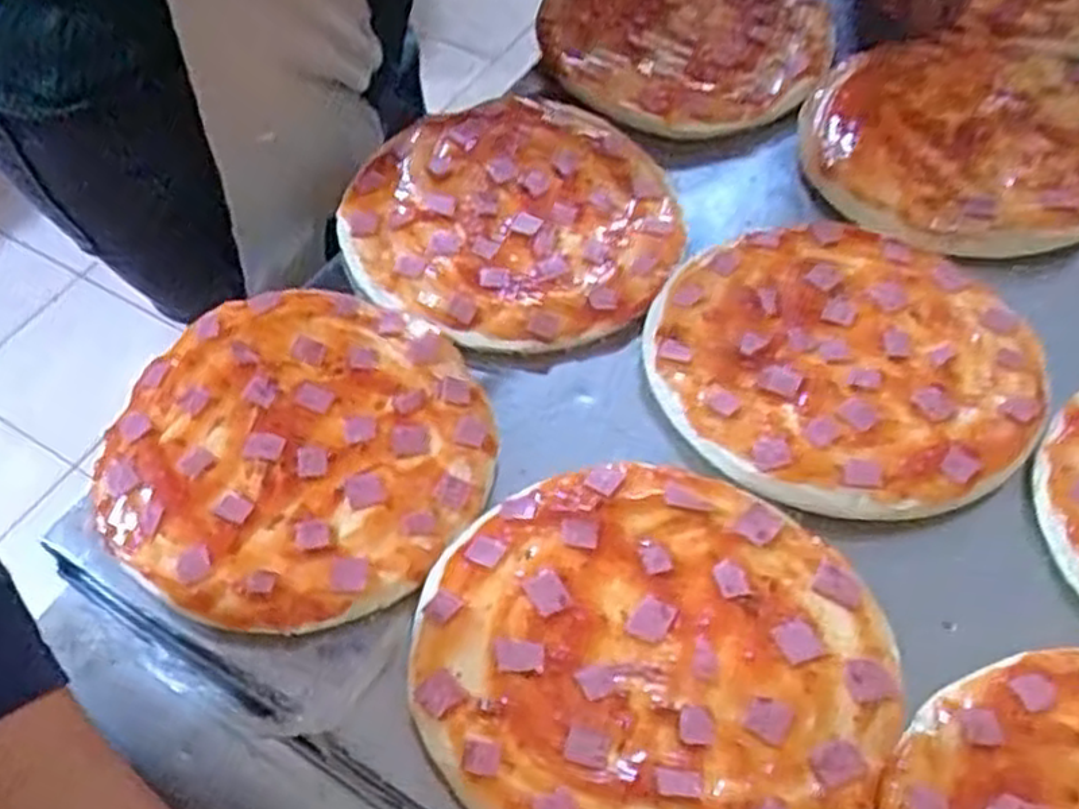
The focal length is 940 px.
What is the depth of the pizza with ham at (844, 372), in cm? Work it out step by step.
Edge pixels: (644, 372), (1046, 372)
Real span ≈ 22.0 cm
Apparent span = 1046 − 644 = 402 px
Depth = focal length × real span ÷ apparent span = 940 × 22.0 ÷ 402 = 51.4 cm
